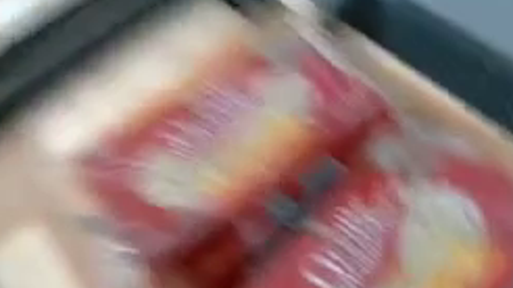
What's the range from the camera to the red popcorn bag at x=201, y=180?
394 mm
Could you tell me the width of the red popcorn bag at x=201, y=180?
171 mm
